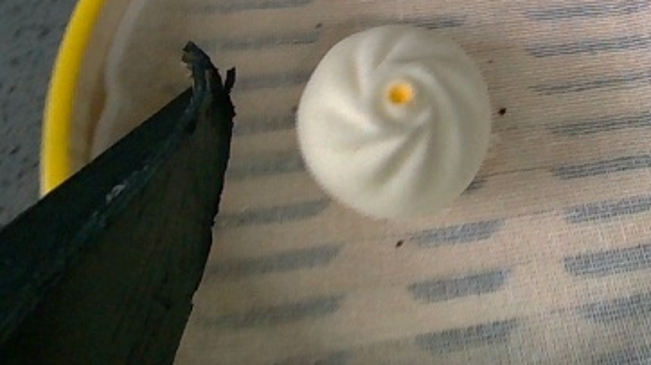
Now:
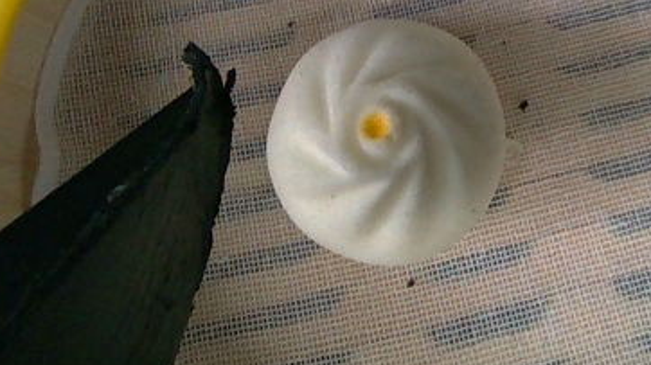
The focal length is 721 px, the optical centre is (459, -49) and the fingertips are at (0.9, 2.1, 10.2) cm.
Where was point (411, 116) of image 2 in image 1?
[427, 91]
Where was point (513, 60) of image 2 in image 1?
[497, 75]
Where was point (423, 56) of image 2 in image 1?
[437, 51]
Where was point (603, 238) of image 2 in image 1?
[557, 223]
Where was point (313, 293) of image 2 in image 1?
[316, 246]
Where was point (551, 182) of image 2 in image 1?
[519, 174]
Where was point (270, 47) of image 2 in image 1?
[299, 42]
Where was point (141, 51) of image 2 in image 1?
[191, 31]
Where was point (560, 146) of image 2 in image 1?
[528, 147]
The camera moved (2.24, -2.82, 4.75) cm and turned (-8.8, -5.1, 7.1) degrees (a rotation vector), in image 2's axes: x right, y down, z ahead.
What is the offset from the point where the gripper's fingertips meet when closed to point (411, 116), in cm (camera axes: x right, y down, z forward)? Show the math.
Same point in image 1: (427, 91)
Lens distortion: small
Corrected for the turn = (427, 91) rotated by (8.8, 5.1, -7.1) degrees = (502, -22)
Parallax in y = -22 - 116 = -138 px
Pixels from centre = -22 - (-49) = 27 px
Depth = (focal length * move down - pixels from centre * move ahead) / parallax = (721 * (-2.82) - 27 * 4.75) / (-138) = (-2033.22 - 128.25) / (-138) = -2161.47 / (-138) = 15.7 cm
Right of the camera = (x - centre x) * depth / focal length = (411 - 459) * 15.7 / 721 = -1.0 cm
Down from the camera = (y - centre y) * depth / focal length = (116 - (-49)) * 15.7 / 721 = 3.6 cm
Offset = (right, down, depth) - fingertips = (-1.0, 3.6, 15.7) - (0.9, 2.1, 10.2) = (-1.9, 1.5, 5.5) cm
Would the fingertips close on that exact spot? no
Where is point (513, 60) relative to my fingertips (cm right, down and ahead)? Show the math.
Same point in image 1: (497, 75)
Lens distortion: small
Corrected for the turn = (497, 75) rotated by (8.8, 5.1, -7.1) degrees = (569, -46)
Parallax in y = -46 - 60 = -106 px
Pixels from centre = -46 - (-49) = 3 px
Depth = (focal length * move down - pixels from centre * move ahead) / parallax = (721 * (-2.82) - 3 * 4.75) / (-106) = (-2033.22 - 14.25) / (-106) = -2047.47 / (-106) = 19.3 cm
Right of the camera = (x - centre x) * depth / focal length = (513 - 459) * 19.3 / 721 = 1.4 cm
Down from the camera = (y - centre y) * depth / focal length = (60 - (-49)) * 19.3 / 721 = 2.9 cm
Offset = (right, down, depth) - fingertips = (1.4, 2.9, 19.3) - (0.9, 2.1, 10.2) = (0.5, 0.8, 9.1) cm
Would the fingertips close on that exact spot? no
